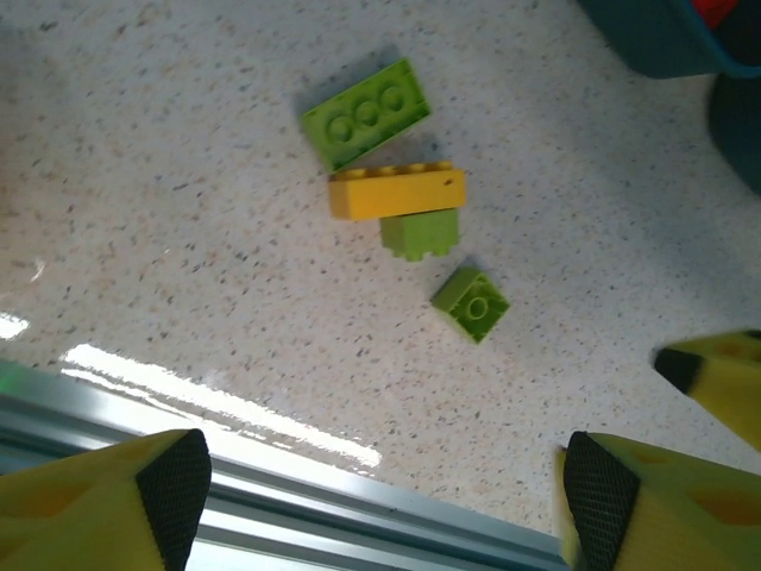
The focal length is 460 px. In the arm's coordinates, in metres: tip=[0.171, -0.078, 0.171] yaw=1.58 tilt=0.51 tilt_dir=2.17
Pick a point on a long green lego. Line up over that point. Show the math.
Long green lego: at (365, 113)
Where the gripper would land: (255, 295)
Error right in the image ≈ 0.057 m
Error up in the image ≈ 0.090 m
Image right, in the arm's axes = (cos(yaw), sin(yaw)) = (cos(1.58), sin(1.58)) = (-0.009, 1.000)
Image up, in the arm's axes = (-sin(yaw), cos(yaw)) = (-1.000, -0.009)
Move = error right * image right + error up * image up = 0.057 * (-0.009, 1.000) + 0.090 * (-1.000, -0.009) = (-0.091, 0.056) m
Target = tip + move = (0.171, -0.078) + (-0.091, 0.056) = (0.080, -0.022) m
Distance to move = sqrt((-0.091)^2 + 0.056^2) = 0.107 m
Already lined up (within 0.02 m)? 0.107 >= 0.02, so no
